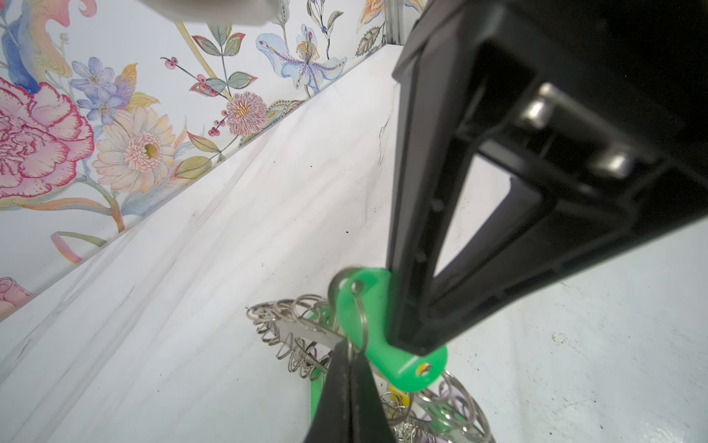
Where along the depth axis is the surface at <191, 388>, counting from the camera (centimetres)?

That's 24.7 cm.

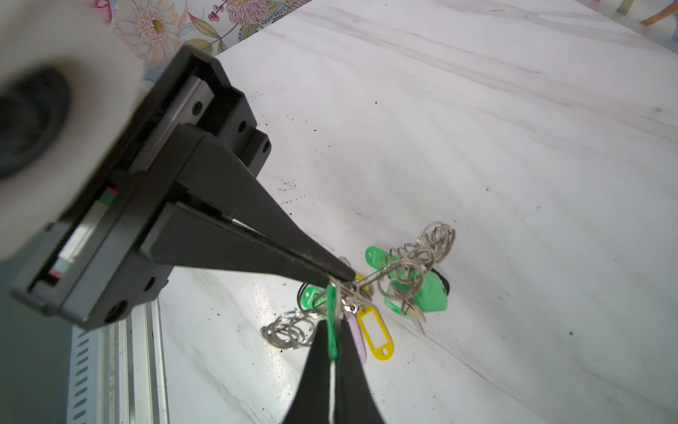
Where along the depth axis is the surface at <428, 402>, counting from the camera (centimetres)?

That's 21.3 cm.

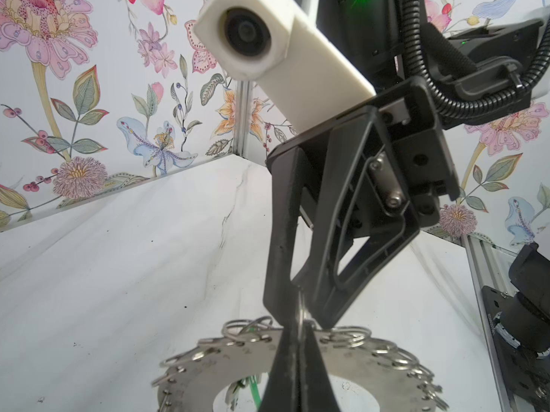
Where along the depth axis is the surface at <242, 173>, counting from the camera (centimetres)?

That's 72.9 cm.

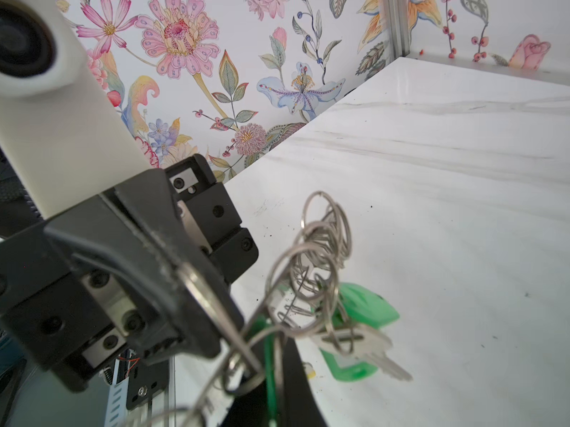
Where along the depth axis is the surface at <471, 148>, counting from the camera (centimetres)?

That's 37.1 cm.

